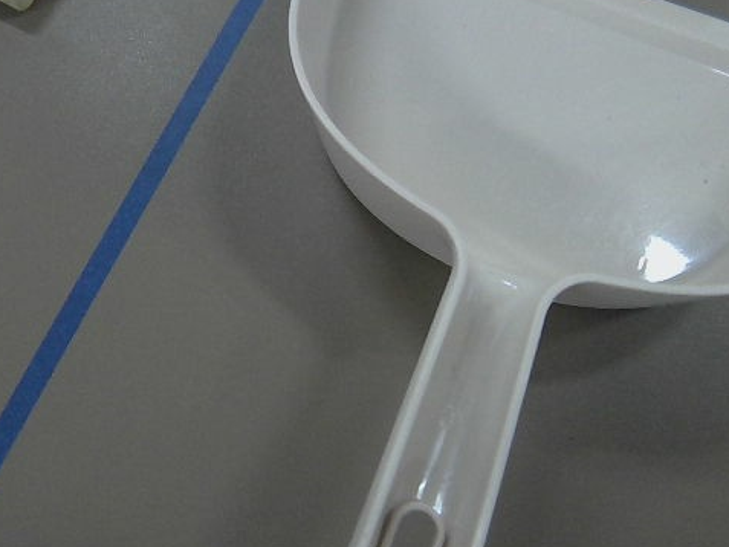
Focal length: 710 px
(1) What's the range from the camera to pixel x=722, y=306 in cm? Tell me briefly.
Solution: The distance from the camera to pixel x=722, y=306 is 28.9 centimeters.
(2) What's the range from the camera to pixel x=58, y=448 in cm? Tell me briefly.
Solution: The distance from the camera to pixel x=58, y=448 is 26.2 centimeters.
(3) What's the range from the camera to pixel x=223, y=506 in cm? Tell me briefly.
Solution: The distance from the camera to pixel x=223, y=506 is 26.0 centimeters.
(4) What's the range from the camera to pixel x=35, y=265 in cm? Tell me briefly.
Solution: The distance from the camera to pixel x=35, y=265 is 27.9 centimeters.
(5) What's the range from the camera to pixel x=243, y=255 in cm? Tell me briefly.
Solution: The distance from the camera to pixel x=243, y=255 is 28.5 centimeters.
(6) What's the range from the camera to pixel x=424, y=52 in cm? Tell me briefly.
Solution: The distance from the camera to pixel x=424, y=52 is 31.1 centimeters.
(7) Please report the distance between the lens and pixel x=52, y=381. Report lengths in cm. Tell me briefly.
Solution: From where the picture was taken, pixel x=52, y=381 is about 26.8 centimeters away.
